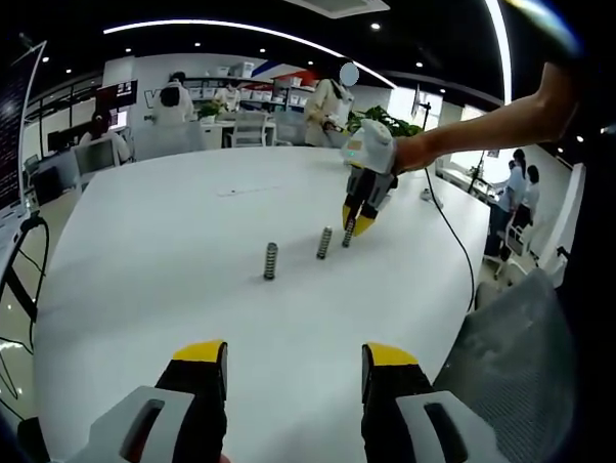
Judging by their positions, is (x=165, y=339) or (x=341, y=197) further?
(x=341, y=197)

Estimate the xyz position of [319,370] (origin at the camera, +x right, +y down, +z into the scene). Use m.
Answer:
(0.014, 0.148, 0.197)

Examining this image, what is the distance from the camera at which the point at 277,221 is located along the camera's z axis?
1.487ft

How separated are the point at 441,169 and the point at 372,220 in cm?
347.4

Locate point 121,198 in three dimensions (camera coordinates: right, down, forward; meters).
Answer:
(-0.529, -0.107, 0.443)

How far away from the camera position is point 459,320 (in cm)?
28.4

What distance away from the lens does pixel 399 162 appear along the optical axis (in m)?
0.321

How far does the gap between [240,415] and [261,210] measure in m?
0.409

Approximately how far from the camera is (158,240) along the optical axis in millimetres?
329

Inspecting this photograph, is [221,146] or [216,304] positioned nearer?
[216,304]

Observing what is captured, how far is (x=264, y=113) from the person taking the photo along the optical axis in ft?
9.081

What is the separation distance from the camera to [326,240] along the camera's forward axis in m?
0.346

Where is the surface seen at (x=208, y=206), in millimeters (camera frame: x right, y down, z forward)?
(-230, -61, 462)

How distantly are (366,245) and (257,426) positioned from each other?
374 millimetres

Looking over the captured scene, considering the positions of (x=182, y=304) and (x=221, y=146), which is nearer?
(x=182, y=304)

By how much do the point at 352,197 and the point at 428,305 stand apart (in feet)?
0.764

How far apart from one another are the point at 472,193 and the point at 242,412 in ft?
11.174

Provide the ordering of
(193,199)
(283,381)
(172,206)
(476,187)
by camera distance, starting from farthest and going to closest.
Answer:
(476,187) > (193,199) > (172,206) > (283,381)

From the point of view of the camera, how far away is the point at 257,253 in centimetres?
35.1

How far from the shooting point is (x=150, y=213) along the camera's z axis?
0.400 meters

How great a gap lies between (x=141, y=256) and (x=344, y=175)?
2.613ft

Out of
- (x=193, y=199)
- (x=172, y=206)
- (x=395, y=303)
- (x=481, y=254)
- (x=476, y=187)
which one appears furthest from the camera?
(x=476, y=187)

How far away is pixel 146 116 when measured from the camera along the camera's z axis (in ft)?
11.739
